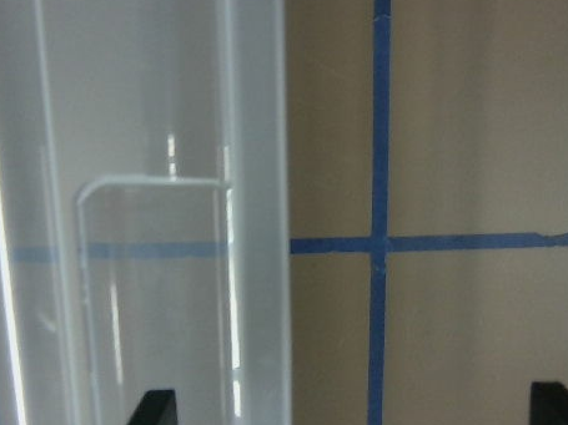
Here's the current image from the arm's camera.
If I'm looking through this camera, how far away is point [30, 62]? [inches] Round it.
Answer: 13
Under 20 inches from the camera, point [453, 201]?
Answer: Yes
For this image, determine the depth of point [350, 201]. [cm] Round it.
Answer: 35
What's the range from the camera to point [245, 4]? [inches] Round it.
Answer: 13
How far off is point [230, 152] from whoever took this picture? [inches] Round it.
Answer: 13
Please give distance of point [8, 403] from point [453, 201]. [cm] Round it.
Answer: 30
